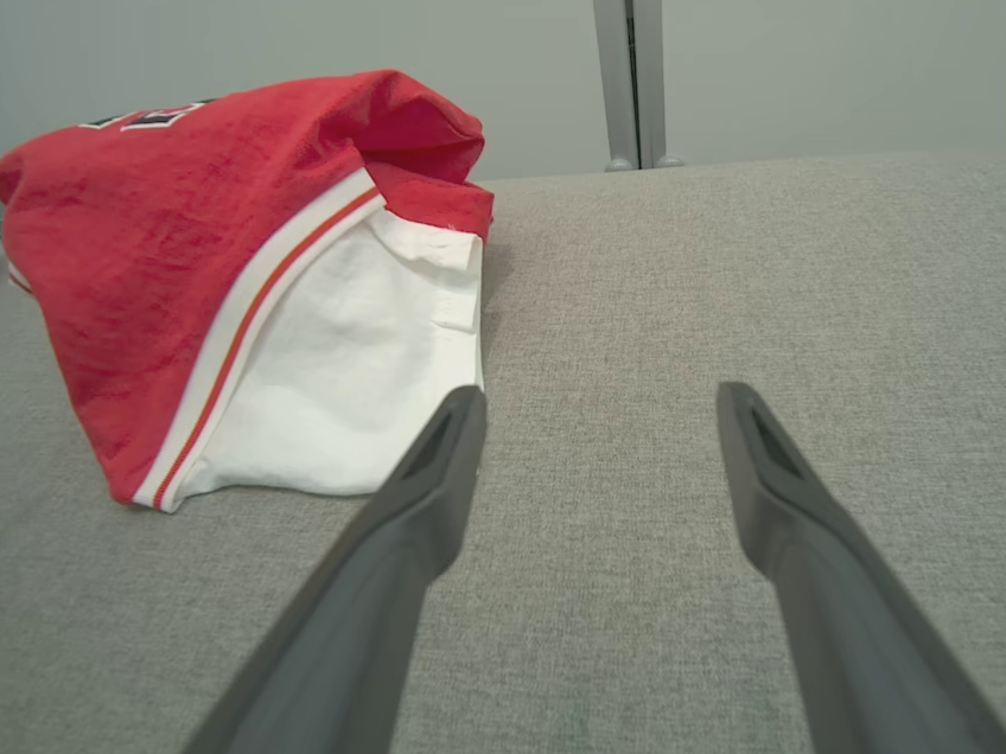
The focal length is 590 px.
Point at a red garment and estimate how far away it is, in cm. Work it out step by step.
Position in the image: (150, 195)
Edge pixels: (53, 346), (478, 153)
Apparent size = √((478 - 53)² + (346 - 153)²) = 467 px
Real size ≈ 19.2 cm
Distance = focal length × real size / apparent size = 590 × 19.2 / 467 = 24.3 cm
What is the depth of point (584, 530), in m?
0.192
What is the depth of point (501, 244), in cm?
34.2
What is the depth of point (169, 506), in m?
0.220
